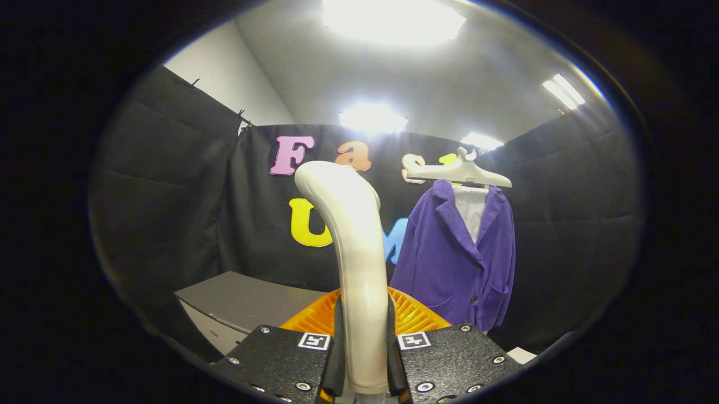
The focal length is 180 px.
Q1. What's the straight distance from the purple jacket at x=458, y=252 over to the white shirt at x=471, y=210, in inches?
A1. 5.7

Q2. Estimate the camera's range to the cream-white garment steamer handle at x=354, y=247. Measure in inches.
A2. 4.6

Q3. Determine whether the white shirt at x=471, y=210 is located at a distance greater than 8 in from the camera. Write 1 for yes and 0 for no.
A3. 1

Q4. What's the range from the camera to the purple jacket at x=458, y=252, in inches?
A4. 16.7

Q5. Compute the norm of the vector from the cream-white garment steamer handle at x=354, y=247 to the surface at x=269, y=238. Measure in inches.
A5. 36.1

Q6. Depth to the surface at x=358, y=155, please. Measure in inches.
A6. 42.8

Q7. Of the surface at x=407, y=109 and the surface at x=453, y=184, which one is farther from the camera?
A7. surface at x=407, y=109

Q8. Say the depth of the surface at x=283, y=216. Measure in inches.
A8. 36.3

